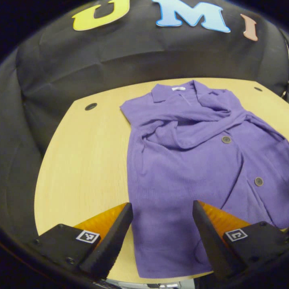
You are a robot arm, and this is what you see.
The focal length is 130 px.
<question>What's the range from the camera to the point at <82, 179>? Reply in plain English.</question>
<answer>Approximately 27.1 centimetres.</answer>
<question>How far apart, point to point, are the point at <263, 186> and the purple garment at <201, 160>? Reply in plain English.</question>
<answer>They're about 15.3 centimetres apart.</answer>
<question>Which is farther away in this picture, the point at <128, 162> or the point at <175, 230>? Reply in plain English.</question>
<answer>Farther: the point at <128, 162></answer>
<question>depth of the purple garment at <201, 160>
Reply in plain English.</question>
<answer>The purple garment at <201, 160> sits about 23.7 centimetres away.</answer>
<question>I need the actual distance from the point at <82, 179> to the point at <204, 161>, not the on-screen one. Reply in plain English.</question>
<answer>Roughly 27.6 centimetres.</answer>
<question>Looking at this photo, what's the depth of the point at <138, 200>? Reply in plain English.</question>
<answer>It's about 20.8 centimetres away.</answer>
